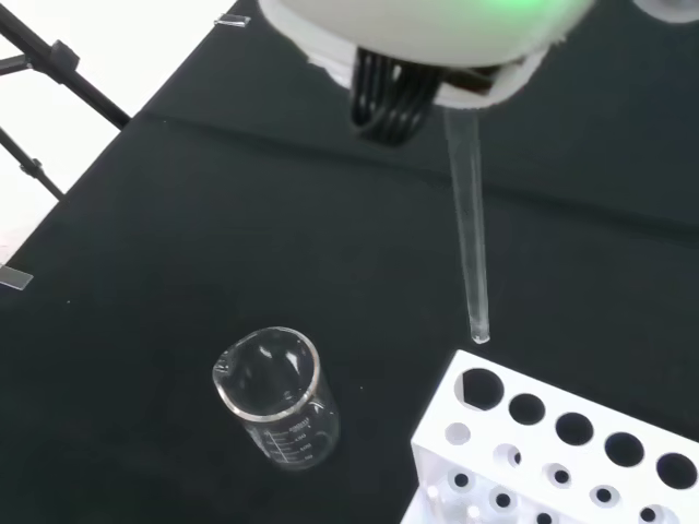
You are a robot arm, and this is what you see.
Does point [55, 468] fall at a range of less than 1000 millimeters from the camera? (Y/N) Y
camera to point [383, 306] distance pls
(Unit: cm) 57.8 centimeters
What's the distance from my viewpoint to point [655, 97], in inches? 26.8 inches
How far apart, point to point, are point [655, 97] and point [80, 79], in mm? 640 millimeters
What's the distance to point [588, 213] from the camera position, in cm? 60.6 centimeters
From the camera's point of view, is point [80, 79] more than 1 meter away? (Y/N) N
